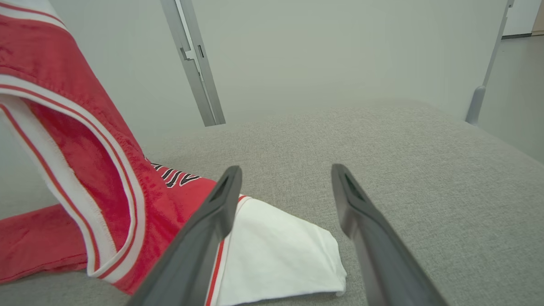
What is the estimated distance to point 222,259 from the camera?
19.1 cm

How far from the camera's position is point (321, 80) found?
75.0 cm

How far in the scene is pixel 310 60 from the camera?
71.5 centimetres

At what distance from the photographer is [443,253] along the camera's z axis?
19.1cm

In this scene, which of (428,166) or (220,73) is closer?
(428,166)

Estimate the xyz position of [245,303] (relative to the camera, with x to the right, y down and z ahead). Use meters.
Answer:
(-0.021, 0.123, 0.182)

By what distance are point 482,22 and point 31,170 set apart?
1259 millimetres

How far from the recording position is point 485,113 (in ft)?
3.136

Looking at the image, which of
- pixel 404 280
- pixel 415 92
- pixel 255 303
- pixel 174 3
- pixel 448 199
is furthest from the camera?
pixel 415 92

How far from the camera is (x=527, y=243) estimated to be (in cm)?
18.6

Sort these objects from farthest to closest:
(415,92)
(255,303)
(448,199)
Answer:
(415,92)
(448,199)
(255,303)

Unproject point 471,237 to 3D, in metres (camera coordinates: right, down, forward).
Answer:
(0.185, 0.078, 0.197)

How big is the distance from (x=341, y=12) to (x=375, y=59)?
0.189 meters

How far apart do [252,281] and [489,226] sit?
0.751ft

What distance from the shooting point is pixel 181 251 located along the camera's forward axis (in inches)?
2.58

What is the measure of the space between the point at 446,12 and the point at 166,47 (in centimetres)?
86.1

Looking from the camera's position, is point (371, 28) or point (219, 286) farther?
point (371, 28)

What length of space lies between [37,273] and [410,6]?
965mm

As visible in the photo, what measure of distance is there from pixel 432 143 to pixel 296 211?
9.29 inches

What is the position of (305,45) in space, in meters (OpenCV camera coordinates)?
(0.102, -0.332, 0.690)

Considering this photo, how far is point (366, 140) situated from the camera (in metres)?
0.343

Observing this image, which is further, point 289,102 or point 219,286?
point 289,102

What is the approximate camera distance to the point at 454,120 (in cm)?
39.2
